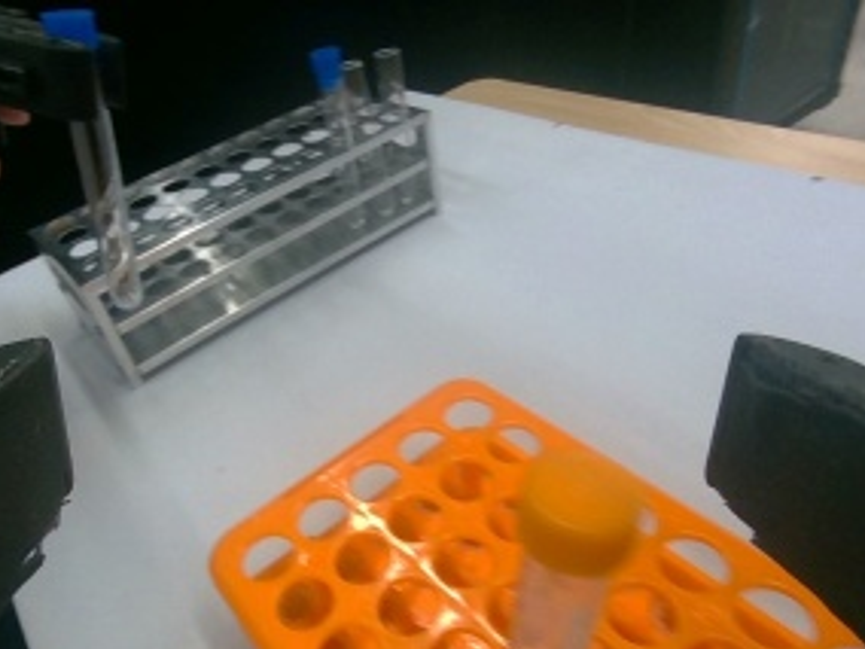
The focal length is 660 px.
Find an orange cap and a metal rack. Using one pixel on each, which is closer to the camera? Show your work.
Orange cap: at (580, 495), depth ≈ 11.1 cm
Metal rack: at (281, 202), depth ≈ 41.6 cm
Depths: 11.1 < 41.6
Closer: orange cap
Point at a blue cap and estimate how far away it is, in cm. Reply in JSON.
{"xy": [324, 56], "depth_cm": 37.6}
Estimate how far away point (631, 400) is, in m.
0.30
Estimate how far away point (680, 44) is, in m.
1.42
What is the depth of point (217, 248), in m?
0.40
